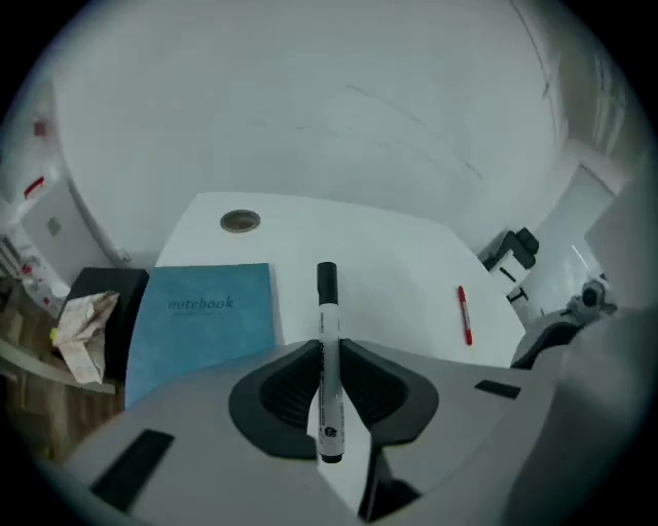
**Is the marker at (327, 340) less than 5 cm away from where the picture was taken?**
no

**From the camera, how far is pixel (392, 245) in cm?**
32.1

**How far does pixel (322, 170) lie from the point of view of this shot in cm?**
49.4

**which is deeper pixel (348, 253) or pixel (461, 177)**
pixel (461, 177)

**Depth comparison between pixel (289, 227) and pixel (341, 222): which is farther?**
pixel (341, 222)

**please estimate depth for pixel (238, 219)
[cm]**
23.9

